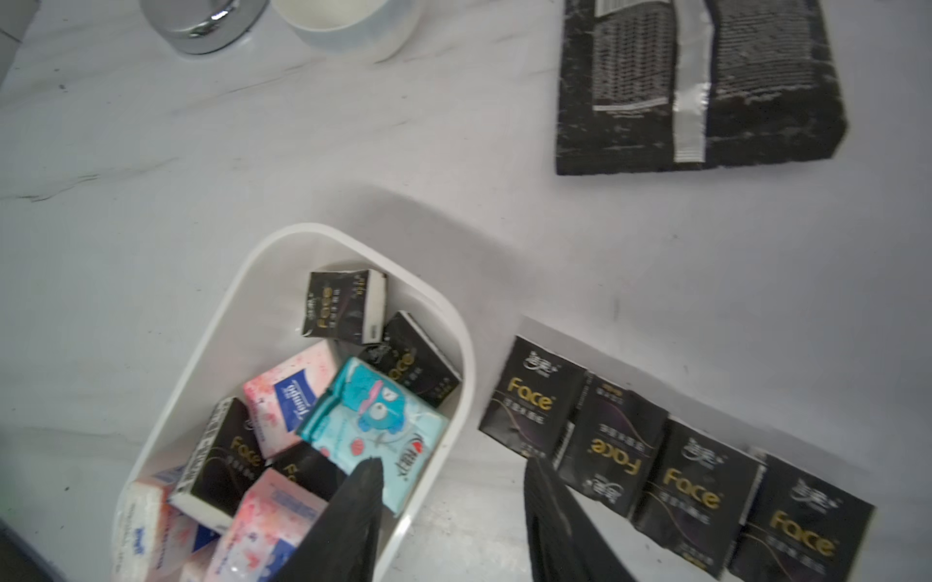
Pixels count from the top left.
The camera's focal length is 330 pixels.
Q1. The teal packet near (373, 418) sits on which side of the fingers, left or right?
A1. left

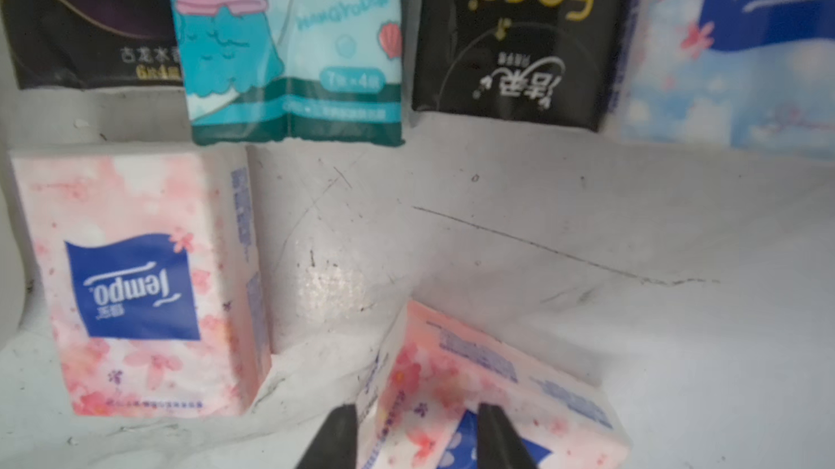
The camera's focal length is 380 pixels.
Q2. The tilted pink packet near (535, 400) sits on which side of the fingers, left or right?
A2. right

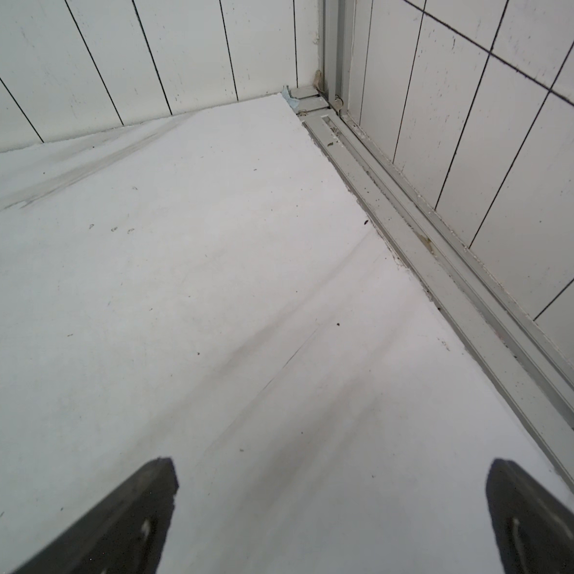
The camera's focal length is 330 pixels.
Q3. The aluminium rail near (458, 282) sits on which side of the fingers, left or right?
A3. right

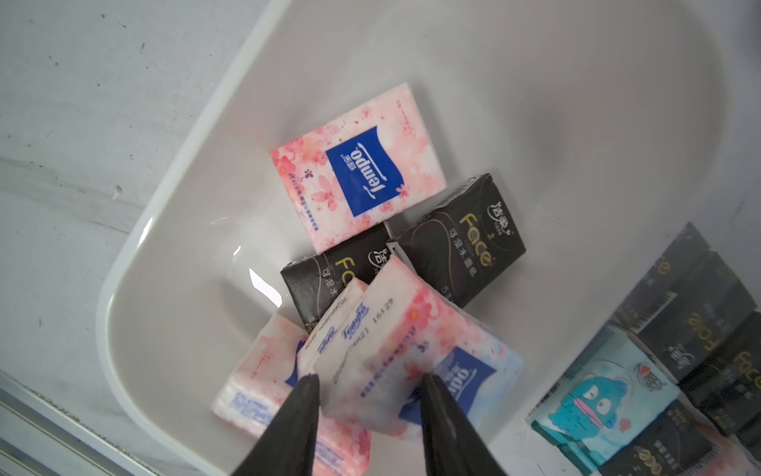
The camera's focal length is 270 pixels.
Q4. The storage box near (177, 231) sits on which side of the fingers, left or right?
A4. left

